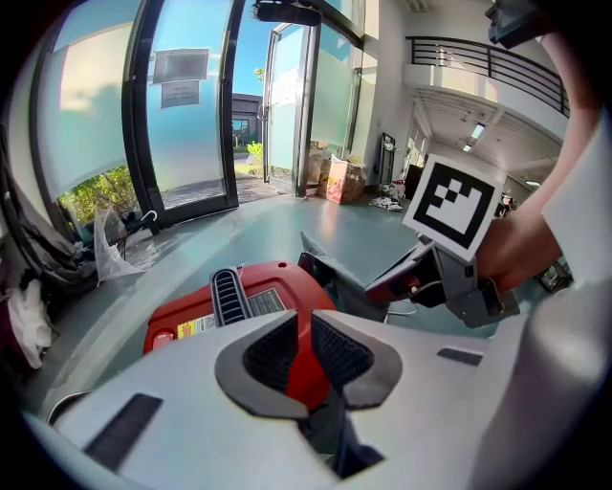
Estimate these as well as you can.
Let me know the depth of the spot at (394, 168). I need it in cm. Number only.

269.5

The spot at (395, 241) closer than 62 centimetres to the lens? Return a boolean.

False

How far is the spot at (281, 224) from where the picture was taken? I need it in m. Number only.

1.145

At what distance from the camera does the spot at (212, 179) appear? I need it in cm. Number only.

107.3

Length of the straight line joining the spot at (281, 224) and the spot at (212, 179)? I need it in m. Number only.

0.741

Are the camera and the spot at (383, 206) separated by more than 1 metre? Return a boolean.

True

